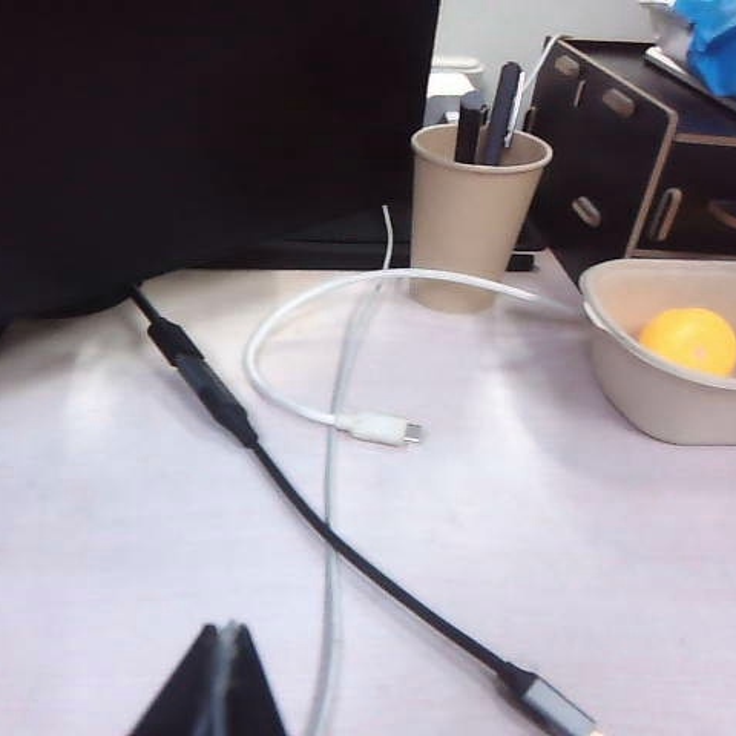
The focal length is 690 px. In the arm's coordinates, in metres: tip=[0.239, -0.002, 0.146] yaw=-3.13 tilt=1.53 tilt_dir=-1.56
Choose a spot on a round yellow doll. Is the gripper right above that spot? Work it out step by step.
Round yellow doll: at (690, 341)
Going straight down, the gripper lands: below the picture
Offset right in the picture ≈ 0.198 m
Offset up in the picture ≈ 0.232 m
Picture right, in the arm's axes = (cos(yaw), sin(yaw)) = (cos(-3.13), sin(-3.13)) = (-1.000, -0.012)
Picture up, in the arm's axes = (-sin(yaw), cos(yaw)) = (0.012, -1.000)
Move = offset right * picture right + offset up * picture up = 0.198 * (-1.000, -0.012) + 0.232 * (0.012, -1.000) = (-0.195, -0.234) m
Goal = tip + move = (0.239, -0.002) + (-0.195, -0.234) = (0.044, -0.236) m
Length of the move = sqrt((-0.195)^2 + (-0.234)^2) = 0.305 m
Lined up (within 0.02 m)? 0.305 >= 0.02, so no
